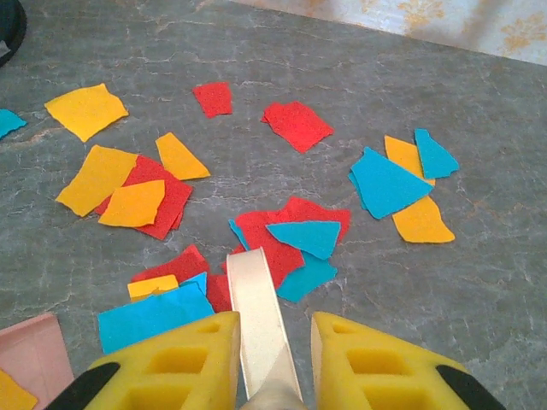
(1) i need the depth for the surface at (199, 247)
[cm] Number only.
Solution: 28.7
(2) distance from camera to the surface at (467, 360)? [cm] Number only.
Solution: 26.9
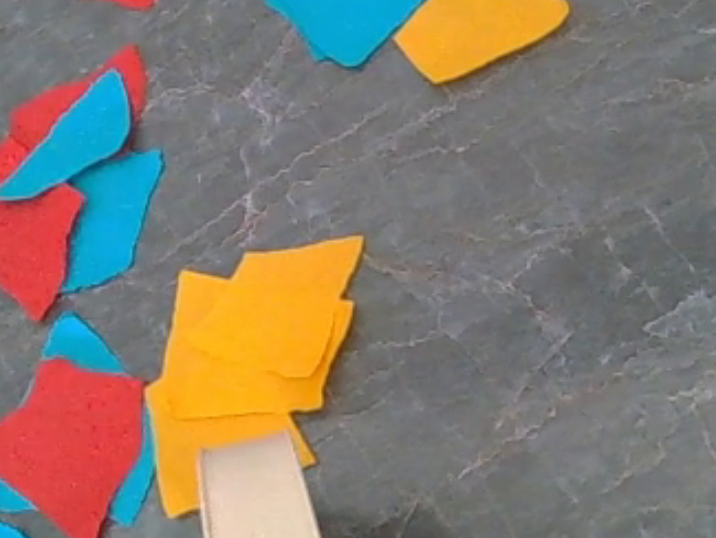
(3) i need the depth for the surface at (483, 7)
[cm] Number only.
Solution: 30.5
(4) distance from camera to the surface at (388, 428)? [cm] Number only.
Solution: 26.1
